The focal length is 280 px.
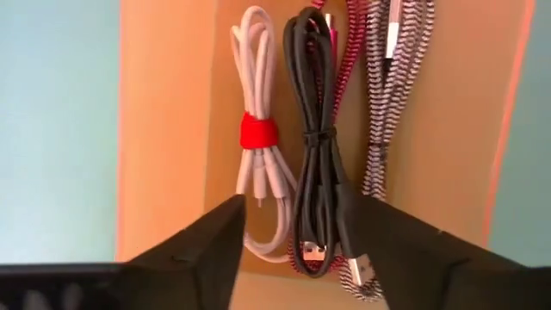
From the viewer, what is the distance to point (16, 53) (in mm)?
168

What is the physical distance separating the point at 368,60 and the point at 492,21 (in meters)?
0.070

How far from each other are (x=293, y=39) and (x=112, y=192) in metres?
0.142

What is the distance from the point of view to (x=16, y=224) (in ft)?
0.592

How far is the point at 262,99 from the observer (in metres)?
0.145

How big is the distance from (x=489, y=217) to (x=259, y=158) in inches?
5.33

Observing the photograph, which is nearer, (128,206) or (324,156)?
(324,156)

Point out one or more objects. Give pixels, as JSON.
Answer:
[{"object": "black cable", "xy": [312, 139]}, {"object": "magenta cable", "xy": [349, 52]}]

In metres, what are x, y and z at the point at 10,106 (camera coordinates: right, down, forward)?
(-0.166, -0.032, 0.172)

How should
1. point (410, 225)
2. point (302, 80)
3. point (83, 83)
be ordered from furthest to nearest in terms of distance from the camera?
point (83, 83) > point (302, 80) > point (410, 225)

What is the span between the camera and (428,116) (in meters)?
0.153

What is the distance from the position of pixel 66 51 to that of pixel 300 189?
161 millimetres

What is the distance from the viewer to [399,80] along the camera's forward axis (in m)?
0.139

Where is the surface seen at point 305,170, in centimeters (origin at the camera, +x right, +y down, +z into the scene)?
(1.4, 0.6, 14.0)

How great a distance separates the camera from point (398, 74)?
0.138 m

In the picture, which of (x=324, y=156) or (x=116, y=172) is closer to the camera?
(x=324, y=156)

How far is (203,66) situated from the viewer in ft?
0.523

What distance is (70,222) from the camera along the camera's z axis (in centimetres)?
17.7
